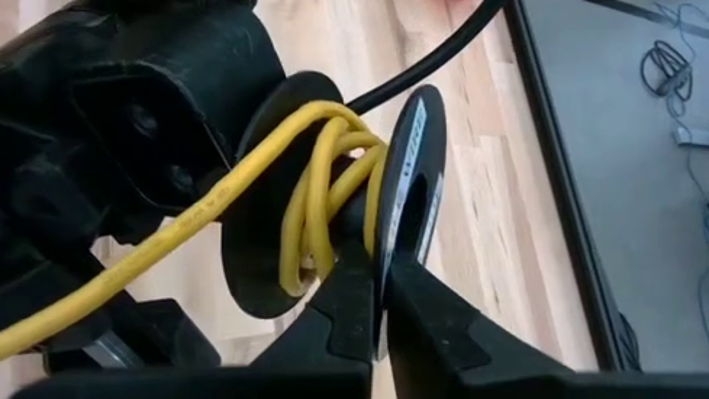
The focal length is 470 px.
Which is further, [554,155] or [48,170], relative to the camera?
[554,155]

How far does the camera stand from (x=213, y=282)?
362 mm

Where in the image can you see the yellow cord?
(302, 200)

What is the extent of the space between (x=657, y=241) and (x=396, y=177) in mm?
2226

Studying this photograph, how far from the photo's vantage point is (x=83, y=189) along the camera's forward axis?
12.4cm

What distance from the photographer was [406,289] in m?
0.084

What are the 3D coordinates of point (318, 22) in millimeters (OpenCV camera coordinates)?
(-38, -183, 480)

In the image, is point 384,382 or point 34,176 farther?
point 384,382

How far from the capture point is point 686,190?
2158 mm

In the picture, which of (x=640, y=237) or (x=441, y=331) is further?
(x=640, y=237)

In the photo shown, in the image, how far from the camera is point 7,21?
0.342m

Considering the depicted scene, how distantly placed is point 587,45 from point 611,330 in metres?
1.964

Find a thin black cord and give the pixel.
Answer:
[450,48]

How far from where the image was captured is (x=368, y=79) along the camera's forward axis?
1.608ft

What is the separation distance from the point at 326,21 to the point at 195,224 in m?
0.434

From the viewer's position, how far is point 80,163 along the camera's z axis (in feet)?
0.405

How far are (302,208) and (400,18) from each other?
47.6 centimetres

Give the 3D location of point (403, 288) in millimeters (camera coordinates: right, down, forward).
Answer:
(9, 16, 85)

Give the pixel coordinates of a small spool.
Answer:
(255, 200)

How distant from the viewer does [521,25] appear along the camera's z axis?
616 mm
